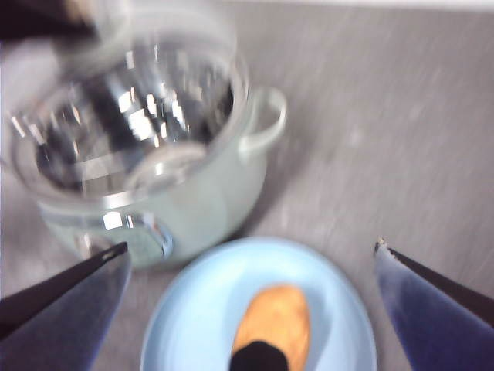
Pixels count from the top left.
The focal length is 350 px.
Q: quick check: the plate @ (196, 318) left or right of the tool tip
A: Left
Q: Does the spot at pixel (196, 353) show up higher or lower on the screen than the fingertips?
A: Lower
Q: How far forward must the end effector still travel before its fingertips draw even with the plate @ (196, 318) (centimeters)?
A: 15.4cm
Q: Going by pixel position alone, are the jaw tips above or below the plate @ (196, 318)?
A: Above
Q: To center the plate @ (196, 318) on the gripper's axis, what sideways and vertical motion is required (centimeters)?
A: 5.5cm left, then 17.2cm down
